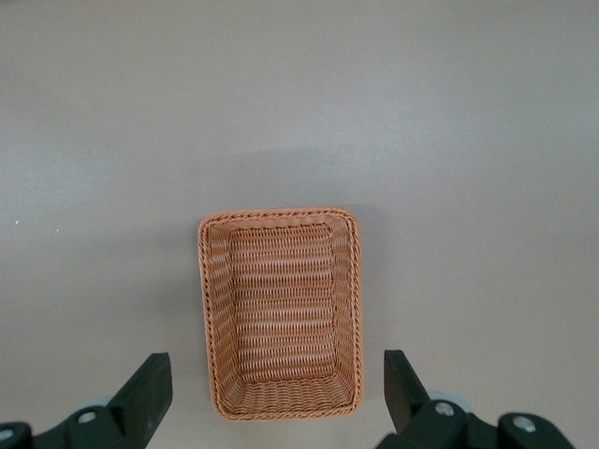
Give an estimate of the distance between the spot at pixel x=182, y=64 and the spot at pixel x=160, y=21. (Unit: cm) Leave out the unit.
7.2

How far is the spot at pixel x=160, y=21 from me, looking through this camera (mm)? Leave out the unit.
570

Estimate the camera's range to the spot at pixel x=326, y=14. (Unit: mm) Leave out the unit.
566

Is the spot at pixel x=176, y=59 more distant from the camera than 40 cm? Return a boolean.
true

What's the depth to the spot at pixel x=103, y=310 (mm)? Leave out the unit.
626

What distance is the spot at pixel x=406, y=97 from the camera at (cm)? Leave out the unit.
58.0

